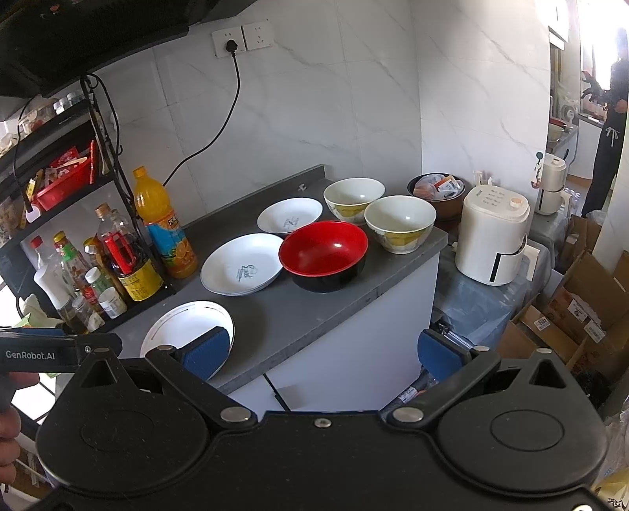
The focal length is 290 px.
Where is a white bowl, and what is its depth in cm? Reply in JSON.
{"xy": [282, 217], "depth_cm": 79.3}
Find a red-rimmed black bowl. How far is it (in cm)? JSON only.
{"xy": [324, 256], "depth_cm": 59.7}
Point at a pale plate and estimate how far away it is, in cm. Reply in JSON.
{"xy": [191, 320], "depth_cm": 52.1}
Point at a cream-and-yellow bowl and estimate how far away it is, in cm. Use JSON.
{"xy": [400, 220], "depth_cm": 64.5}
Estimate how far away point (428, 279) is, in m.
0.690
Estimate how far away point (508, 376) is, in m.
0.071
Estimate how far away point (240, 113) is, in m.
0.726
